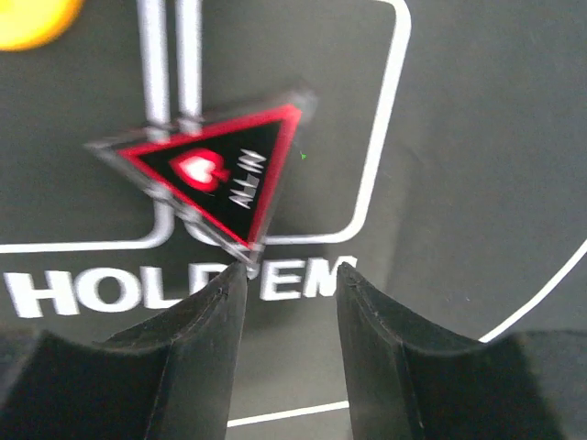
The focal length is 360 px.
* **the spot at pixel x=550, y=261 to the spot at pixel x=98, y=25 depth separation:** 11 centimetres
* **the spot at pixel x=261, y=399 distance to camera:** 20 centimetres
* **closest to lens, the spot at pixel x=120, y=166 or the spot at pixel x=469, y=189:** the spot at pixel x=120, y=166
